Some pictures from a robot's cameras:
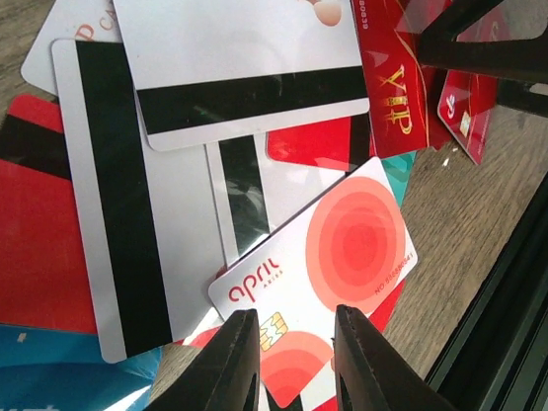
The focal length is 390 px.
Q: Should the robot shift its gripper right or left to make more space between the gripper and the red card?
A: right
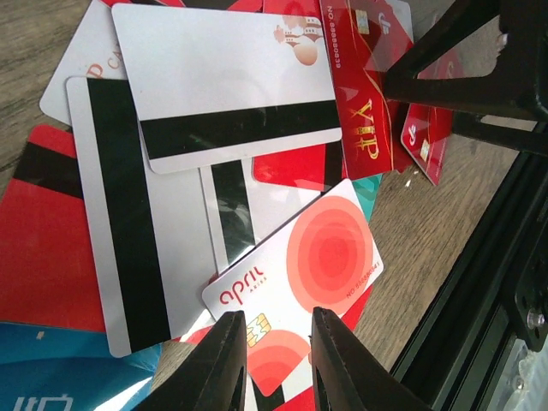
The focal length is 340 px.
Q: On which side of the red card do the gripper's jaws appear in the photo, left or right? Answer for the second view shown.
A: right
